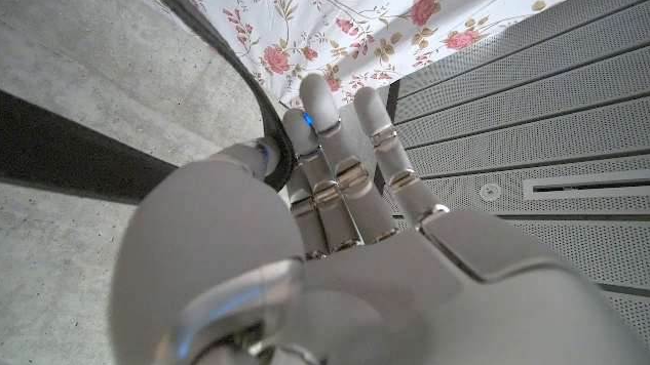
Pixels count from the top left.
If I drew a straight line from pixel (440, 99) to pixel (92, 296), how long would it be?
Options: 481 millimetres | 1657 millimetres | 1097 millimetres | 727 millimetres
1657 millimetres
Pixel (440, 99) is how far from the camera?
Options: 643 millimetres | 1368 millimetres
1368 millimetres
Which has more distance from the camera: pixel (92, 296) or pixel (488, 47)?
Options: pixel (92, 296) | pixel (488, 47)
pixel (488, 47)
